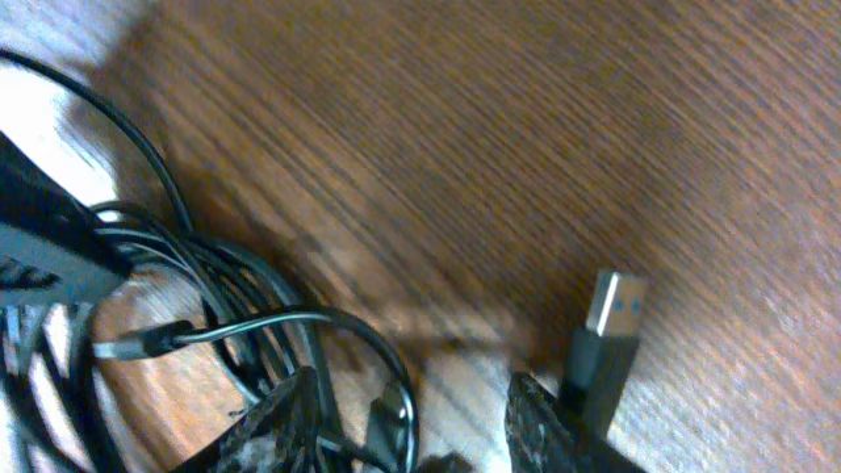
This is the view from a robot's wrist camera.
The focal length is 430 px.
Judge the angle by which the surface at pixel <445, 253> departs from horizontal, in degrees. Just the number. 0
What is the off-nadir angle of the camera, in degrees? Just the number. 16
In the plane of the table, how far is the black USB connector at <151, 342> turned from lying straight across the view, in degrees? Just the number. 13
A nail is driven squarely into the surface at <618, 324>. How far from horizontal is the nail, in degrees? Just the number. 54
